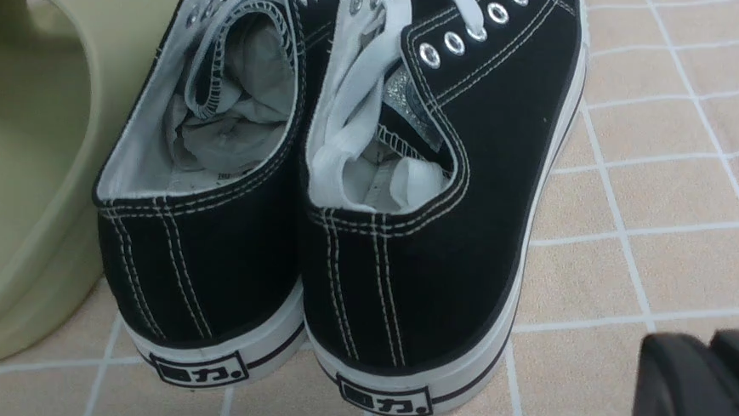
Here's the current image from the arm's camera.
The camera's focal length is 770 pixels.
What's the distance to pixel column 521, row 389 from the camera position? Roughly is fine.
25 cm.
Does pixel column 701, row 265 lie beyond 60 cm of the camera?
No.
Camera distance of pixel column 656, row 81? Roughly is fine.
35 cm.
What's the camera's distance to pixel column 95, row 286? Roughly is fine.
31 cm.
How far back from the lens is pixel column 567, row 147? Roughly is fine.
33 cm.
